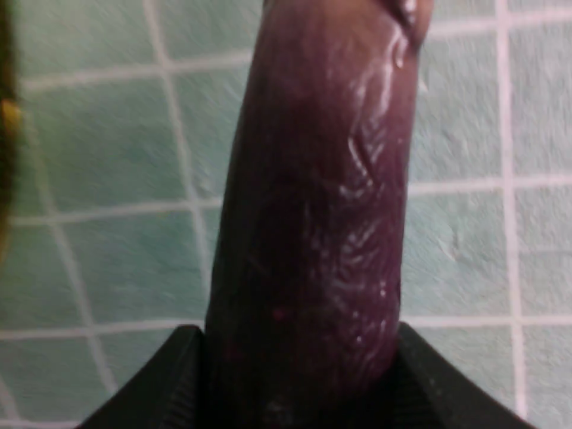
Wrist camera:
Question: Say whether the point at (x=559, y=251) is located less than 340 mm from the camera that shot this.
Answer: Yes

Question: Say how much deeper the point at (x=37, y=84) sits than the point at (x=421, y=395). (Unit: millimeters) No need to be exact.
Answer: 62 mm

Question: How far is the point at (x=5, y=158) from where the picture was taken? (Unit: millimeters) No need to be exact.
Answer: 156 mm

